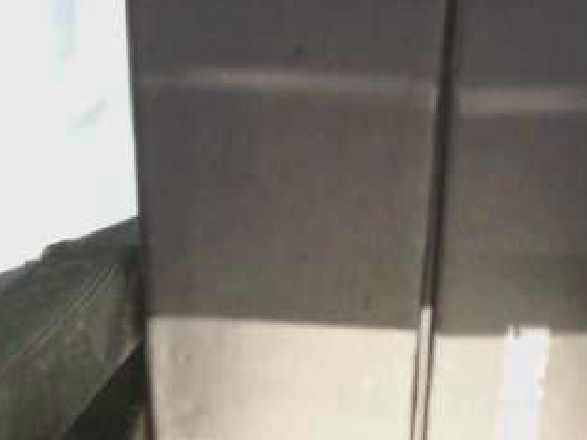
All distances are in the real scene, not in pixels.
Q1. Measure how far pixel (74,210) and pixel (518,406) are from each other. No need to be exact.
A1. 17 cm

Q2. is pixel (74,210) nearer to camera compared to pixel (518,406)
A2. no

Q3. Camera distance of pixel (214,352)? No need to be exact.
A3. 14 cm

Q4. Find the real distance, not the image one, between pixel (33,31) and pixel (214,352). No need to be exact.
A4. 14 cm

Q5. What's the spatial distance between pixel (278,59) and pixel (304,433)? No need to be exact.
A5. 5 cm

